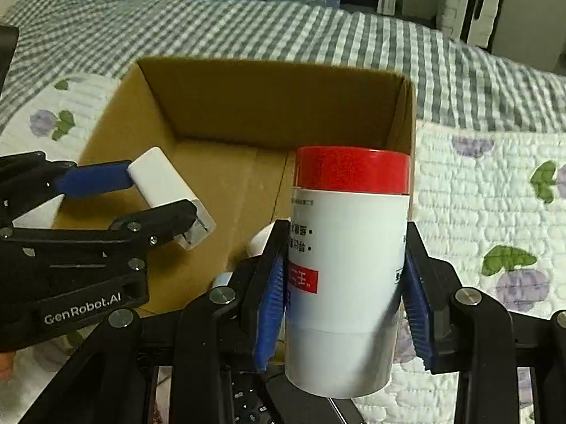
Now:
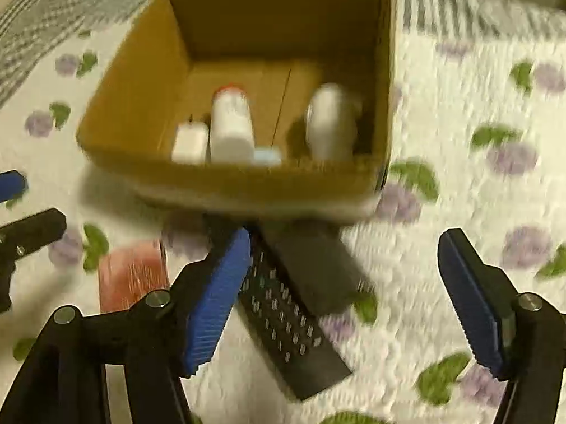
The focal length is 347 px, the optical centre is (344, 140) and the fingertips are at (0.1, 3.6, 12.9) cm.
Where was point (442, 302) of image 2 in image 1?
out of view
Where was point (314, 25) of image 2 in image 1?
[319, 120]
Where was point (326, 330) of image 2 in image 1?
out of view
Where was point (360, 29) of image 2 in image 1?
[371, 130]
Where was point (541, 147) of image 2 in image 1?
[555, 269]
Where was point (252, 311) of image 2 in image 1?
out of view
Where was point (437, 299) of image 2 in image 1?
out of view
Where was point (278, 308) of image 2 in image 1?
out of view
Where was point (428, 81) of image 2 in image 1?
[441, 186]
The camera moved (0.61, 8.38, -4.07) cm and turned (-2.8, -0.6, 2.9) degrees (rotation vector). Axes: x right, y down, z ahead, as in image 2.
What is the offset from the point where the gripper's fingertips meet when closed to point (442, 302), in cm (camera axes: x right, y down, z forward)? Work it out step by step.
Match in image 1: out of view, so can't triangulate
Depth ≈ 21.9 cm
Right of the camera ≈ 6.9 cm
Down from the camera ≈ 11.5 cm
From the fingertips = (right, down, depth) - fingertips = (6.9, 11.5, 21.9) - (0.1, 3.6, 12.9) = (6.8, 7.9, 9.0) cm
Would the fingertips close on that exact spot? no
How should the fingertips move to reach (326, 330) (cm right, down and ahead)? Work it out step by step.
Match in image 1: out of view, so can't triangulate
Depth ≈ 21.8 cm
Right of the camera ≈ -1.3 cm
Down from the camera ≈ 13.4 cm
From the fingertips = (right, down, depth) - fingertips = (-1.3, 13.4, 21.8) - (0.1, 3.6, 12.9) = (-1.4, 9.8, 8.9) cm
Would the fingertips close on that exact spot? no
